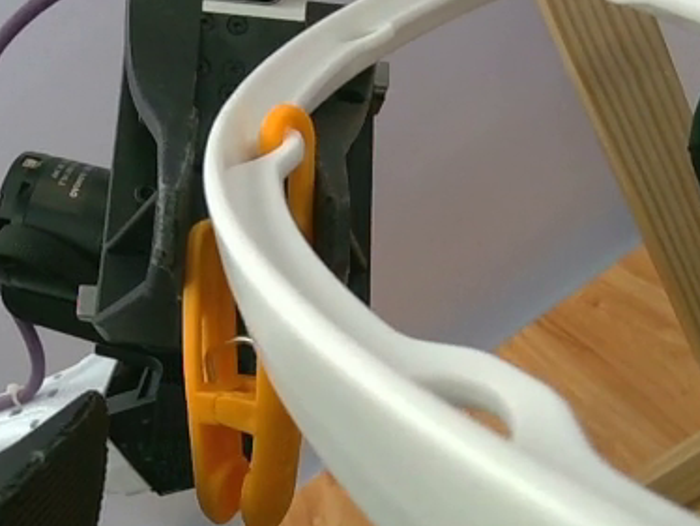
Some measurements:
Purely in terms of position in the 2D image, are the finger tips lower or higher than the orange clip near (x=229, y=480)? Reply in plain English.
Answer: In the 2D image, the finger tips appear higher than the orange clip near (x=229, y=480).
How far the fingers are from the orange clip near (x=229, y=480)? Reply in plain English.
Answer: Looks like 4.3 centimetres.
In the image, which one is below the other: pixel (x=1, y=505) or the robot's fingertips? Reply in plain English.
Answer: In the image, pixel (x=1, y=505) is below the robot's fingertips.
